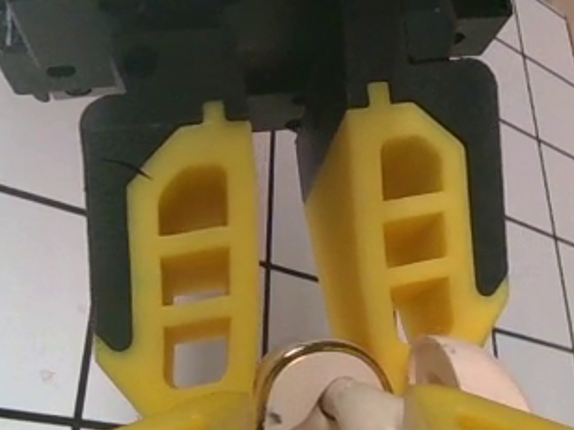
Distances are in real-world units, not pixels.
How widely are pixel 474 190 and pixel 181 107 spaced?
49mm

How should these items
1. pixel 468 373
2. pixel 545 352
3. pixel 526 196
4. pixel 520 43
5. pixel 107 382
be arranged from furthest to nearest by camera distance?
pixel 520 43 → pixel 526 196 → pixel 545 352 → pixel 107 382 → pixel 468 373

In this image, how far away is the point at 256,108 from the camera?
15.9 centimetres

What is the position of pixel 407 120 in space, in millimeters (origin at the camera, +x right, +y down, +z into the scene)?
(19, -15, 115)

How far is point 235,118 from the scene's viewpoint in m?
0.112

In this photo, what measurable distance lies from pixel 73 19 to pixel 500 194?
74mm

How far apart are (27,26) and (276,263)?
1.076ft

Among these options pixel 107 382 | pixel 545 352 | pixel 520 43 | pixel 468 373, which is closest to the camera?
pixel 468 373

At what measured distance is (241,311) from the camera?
11.7 cm

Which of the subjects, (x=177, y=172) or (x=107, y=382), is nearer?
(x=177, y=172)

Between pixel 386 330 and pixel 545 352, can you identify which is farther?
pixel 545 352

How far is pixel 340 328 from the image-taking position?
0.141m

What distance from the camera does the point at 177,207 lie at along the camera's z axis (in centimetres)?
11.7

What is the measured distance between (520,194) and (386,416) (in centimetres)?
55.8

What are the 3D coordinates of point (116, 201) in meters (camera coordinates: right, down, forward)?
(-0.025, -0.002, 0.110)

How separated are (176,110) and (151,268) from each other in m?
0.024

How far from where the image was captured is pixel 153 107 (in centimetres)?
11.1

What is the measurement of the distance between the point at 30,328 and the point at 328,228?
0.774ft

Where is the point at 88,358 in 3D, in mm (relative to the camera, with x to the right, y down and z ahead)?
(-92, 66, 350)

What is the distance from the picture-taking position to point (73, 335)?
13.72 inches

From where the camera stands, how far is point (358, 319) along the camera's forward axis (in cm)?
12.6

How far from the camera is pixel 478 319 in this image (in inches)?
4.80

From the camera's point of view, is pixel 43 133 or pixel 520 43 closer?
pixel 43 133
